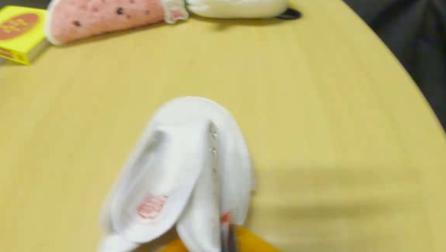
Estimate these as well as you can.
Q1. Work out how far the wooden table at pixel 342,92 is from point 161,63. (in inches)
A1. approximately 10 in

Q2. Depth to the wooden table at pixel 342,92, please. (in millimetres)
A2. approximately 265 mm

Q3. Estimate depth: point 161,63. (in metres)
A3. approximately 0.34 m

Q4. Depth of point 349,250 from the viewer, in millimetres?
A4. approximately 140 mm

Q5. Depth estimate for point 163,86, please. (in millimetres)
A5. approximately 297 mm

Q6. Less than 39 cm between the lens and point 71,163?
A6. yep

